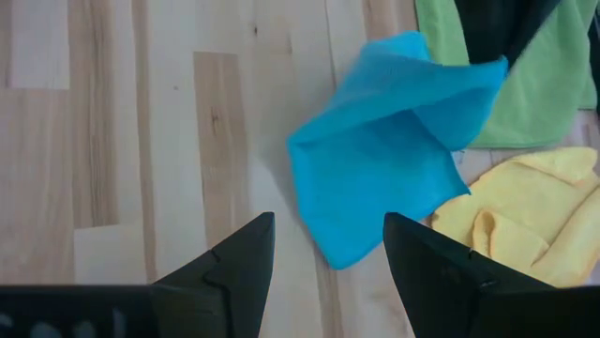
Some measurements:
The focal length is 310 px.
- forward end effector travel left to the teal cloth at pixel column 388, row 125 (cm): 20.8
